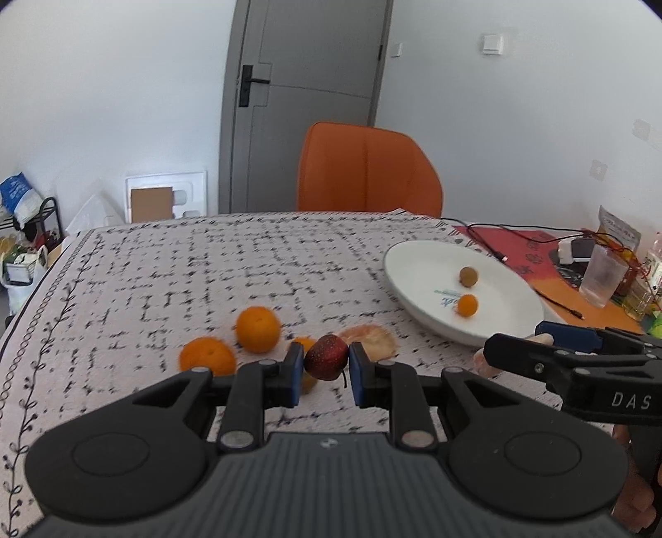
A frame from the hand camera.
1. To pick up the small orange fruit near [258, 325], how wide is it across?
Around 3.7 cm, I'd say.
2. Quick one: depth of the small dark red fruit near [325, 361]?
It's 13.5 cm away.
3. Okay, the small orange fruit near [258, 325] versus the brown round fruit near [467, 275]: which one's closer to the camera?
The small orange fruit is nearer.
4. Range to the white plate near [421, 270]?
It's 38.5 cm away.
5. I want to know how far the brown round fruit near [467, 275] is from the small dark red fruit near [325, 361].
Straight line: 30.9 cm.
